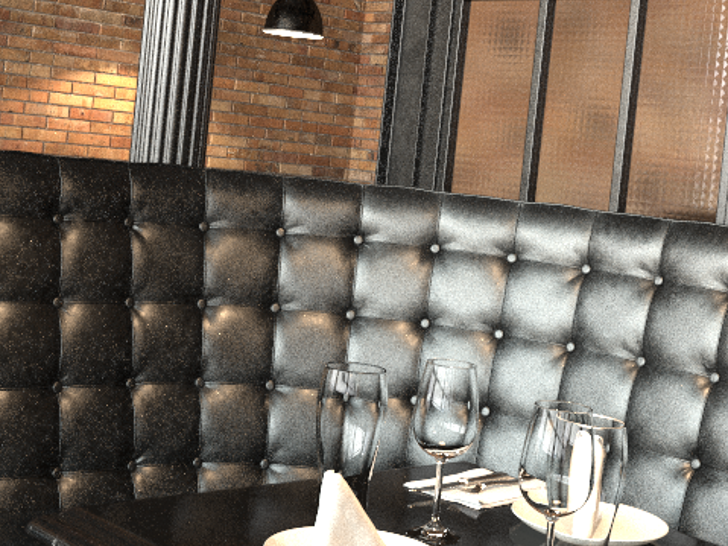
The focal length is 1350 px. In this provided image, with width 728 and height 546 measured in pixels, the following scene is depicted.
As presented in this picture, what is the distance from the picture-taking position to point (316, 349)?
308cm

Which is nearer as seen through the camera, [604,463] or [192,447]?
[604,463]

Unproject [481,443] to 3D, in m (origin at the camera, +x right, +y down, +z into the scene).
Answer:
(0.26, 0.37, 3.00)

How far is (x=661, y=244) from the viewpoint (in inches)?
112

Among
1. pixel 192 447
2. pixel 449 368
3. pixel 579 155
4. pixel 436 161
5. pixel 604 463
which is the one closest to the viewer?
pixel 604 463

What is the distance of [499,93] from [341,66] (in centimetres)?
541

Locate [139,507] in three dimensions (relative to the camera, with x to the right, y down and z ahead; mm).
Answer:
(-314, 325, 1917)

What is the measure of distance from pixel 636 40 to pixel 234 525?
2.01 meters

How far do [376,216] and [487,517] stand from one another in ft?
3.93

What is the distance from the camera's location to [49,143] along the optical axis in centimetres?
773

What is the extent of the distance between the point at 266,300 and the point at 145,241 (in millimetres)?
315

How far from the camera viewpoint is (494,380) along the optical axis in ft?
9.88

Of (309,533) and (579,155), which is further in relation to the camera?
(579,155)

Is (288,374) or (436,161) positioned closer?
(288,374)

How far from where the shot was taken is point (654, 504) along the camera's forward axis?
272cm

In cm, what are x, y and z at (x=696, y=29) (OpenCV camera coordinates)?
(83, -60, 331)

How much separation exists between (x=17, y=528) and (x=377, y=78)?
22.2 ft

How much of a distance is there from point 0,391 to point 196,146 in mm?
1049

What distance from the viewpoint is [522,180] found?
371 cm

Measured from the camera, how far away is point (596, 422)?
182 centimetres

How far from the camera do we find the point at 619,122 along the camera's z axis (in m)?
3.46

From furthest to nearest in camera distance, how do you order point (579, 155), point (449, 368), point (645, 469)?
point (579, 155), point (645, 469), point (449, 368)

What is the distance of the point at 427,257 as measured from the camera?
3.11 m
